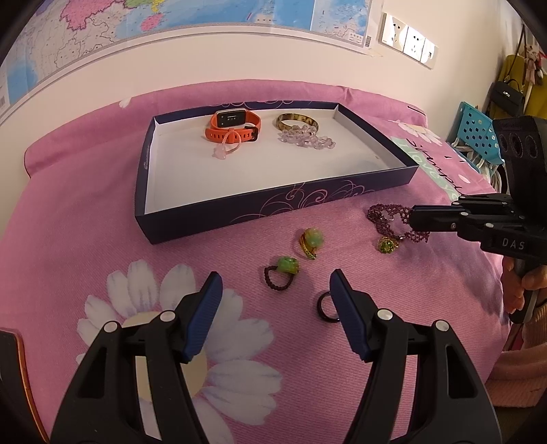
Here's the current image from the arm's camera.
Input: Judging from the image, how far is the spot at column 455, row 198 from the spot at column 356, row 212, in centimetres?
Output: 21.2
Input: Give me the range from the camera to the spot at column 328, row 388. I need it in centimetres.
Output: 9.1
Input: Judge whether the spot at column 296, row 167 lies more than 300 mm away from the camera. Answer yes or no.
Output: No.
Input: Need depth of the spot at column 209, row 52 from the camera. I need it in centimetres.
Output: 25.4
